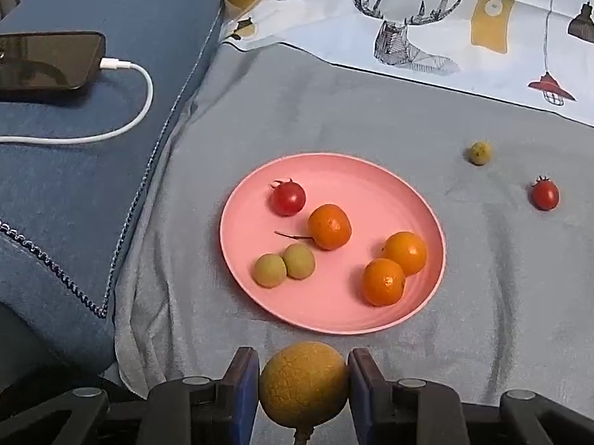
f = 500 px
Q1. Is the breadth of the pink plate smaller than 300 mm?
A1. yes

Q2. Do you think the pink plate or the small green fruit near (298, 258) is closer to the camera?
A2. the small green fruit

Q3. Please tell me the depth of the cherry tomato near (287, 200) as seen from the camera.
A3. 459 mm

